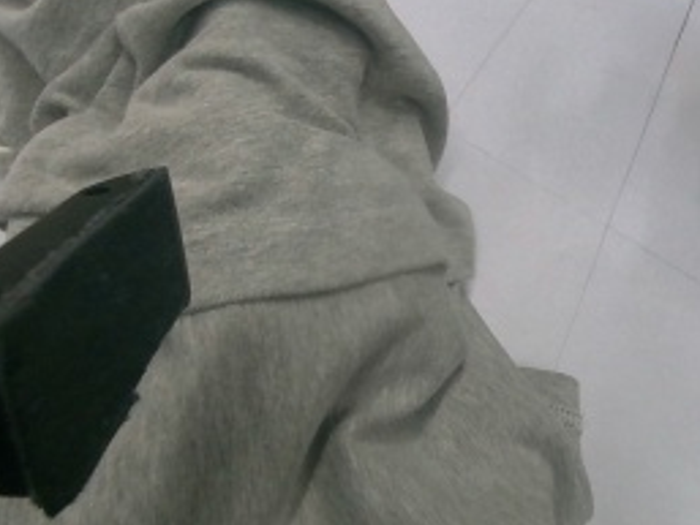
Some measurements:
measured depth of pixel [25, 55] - 20.1 cm
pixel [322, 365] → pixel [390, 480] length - 3.7 cm
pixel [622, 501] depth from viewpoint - 20.0 cm
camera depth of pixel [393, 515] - 14.9 cm
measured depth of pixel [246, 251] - 14.4 cm
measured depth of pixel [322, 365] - 14.2 cm
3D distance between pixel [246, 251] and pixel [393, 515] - 7.5 cm
